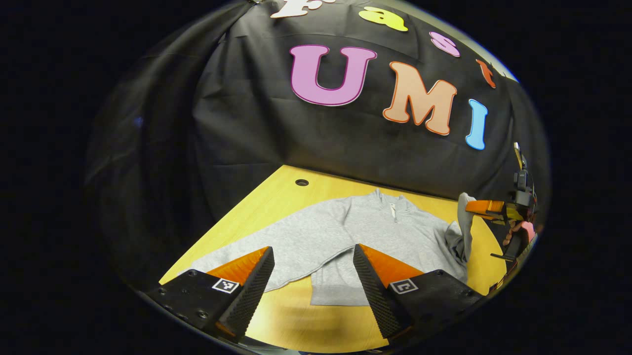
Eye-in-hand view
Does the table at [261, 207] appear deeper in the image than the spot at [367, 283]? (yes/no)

Yes

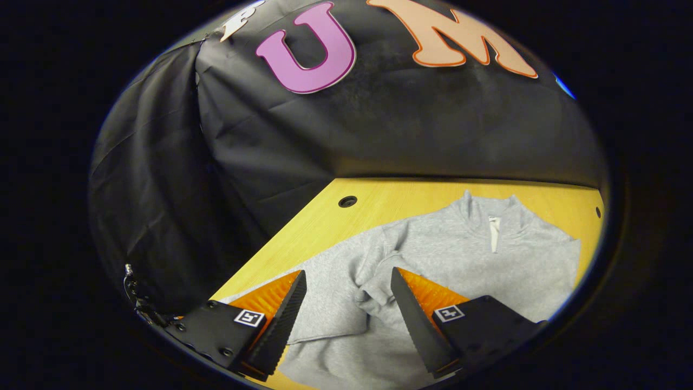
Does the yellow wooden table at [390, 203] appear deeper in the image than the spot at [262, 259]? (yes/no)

Yes

